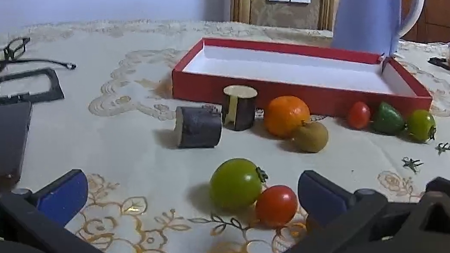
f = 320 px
Estimate the green tomato near (237, 182)'s real width, not how big it looks in the image. Measure in cm.
=> ~3.2cm
Where along the depth axis is the green tomato near (237, 182), counting from the camera? Measure in cm.
=> ~19.0cm
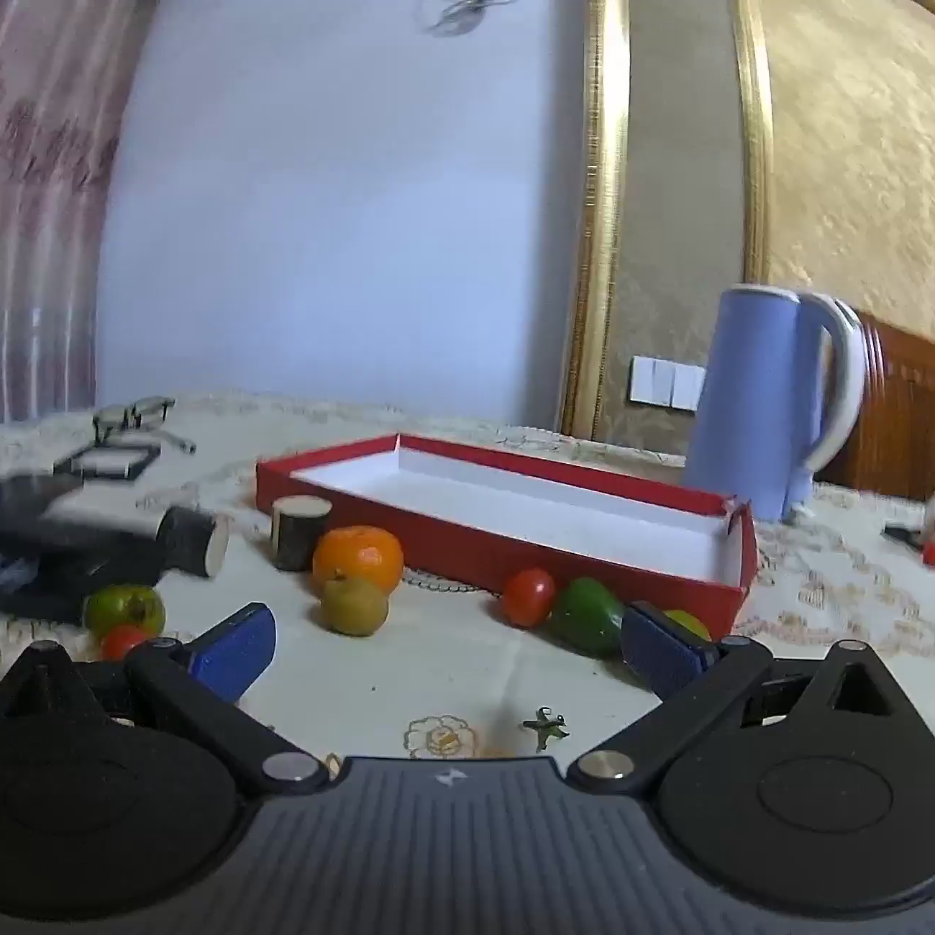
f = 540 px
Estimate the red tomato near (528, 595)'s real width, not how big it looks in the image. Measure in cm.
=> ~2.4cm
Where along the depth axis is the green tomato near (117, 605), counting from the camera? Measure in cm.
=> ~18.9cm
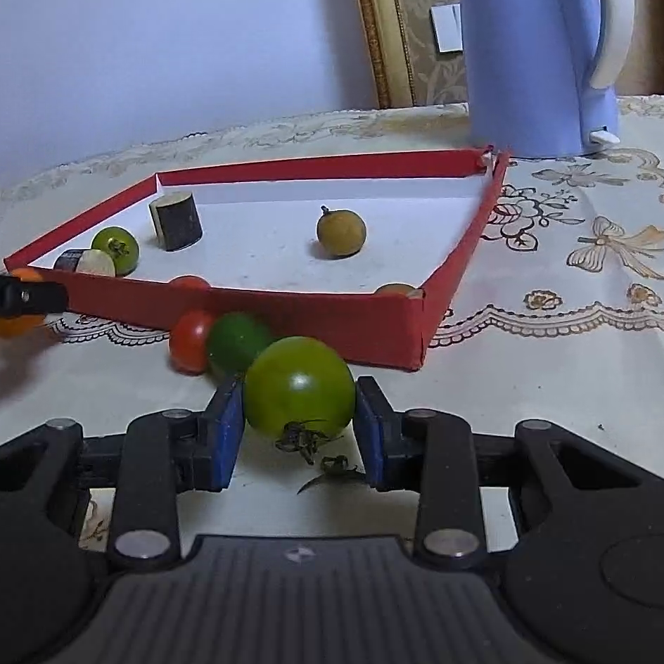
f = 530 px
Estimate the small brown fruit near (340, 231)'s real width, not how big it looks in the image. Measure in cm.
=> ~2.9cm
Where along the depth axis is the blue kettle, counting from the camera? Measure in cm.
=> ~35.7cm
